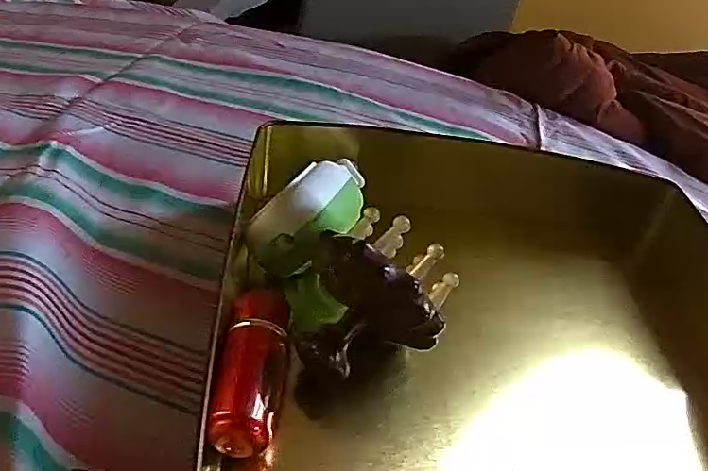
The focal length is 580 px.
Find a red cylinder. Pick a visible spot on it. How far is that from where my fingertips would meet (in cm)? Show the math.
Where the fingertips would meet: pixel (287, 469), depth: about 13.1 cm
Red cylinder: pixel (254, 351), depth: about 22.1 cm
Forward = object depth - fingertip depth = 22.1 - 13.1 = 9.0 cm
Right of the fingertips: about -1.3 cm
Down from the fingertips: about -2.2 cm
Straight-line distance = sqrt(forward^2 + right^2 + down^2) = sqrt(9.0^2 + (-1.3)^2 + (-2.2)^2) = 9.4 cm
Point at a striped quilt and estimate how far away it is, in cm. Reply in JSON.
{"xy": [8, 185], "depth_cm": 32.1}
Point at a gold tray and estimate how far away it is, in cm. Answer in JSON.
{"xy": [612, 360], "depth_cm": 27.4}
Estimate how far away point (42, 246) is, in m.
0.278
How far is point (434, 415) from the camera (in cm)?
24.3
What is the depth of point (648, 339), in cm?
28.7
